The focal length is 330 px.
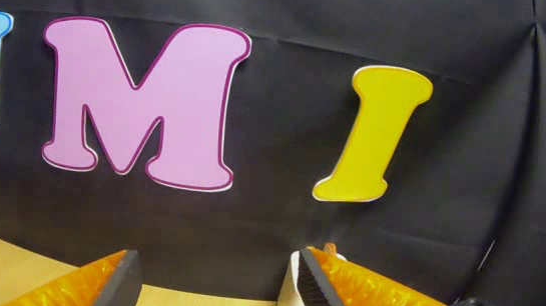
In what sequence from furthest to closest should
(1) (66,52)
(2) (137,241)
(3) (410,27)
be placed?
(2) (137,241) > (3) (410,27) > (1) (66,52)

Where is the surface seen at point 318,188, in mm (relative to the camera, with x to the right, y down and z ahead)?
(84, 74, 583)

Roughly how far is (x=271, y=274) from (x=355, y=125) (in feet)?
1.27

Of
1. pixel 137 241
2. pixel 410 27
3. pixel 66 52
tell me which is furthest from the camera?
pixel 137 241

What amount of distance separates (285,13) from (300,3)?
33 mm

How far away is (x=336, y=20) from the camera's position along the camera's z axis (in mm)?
479

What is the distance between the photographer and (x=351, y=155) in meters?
0.56

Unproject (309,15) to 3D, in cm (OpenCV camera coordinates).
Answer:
(6.6, -24.6, 47.1)

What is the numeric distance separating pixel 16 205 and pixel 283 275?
60.5 cm

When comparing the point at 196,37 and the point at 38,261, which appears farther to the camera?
the point at 38,261

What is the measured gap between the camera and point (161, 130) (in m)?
0.48

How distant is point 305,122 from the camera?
526 mm

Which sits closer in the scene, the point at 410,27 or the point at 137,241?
the point at 410,27

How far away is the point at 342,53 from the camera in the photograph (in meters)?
0.49

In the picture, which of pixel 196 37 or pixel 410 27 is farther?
pixel 410 27

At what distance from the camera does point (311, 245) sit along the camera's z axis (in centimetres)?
64.5

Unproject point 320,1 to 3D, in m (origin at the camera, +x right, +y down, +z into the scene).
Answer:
(0.087, -0.275, 0.467)

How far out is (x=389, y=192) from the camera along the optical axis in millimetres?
618

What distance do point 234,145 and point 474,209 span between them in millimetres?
536

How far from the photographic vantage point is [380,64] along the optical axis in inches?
20.01

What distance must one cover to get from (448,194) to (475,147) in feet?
0.40

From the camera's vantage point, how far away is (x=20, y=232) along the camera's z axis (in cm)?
57.0

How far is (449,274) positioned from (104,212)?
2.496ft
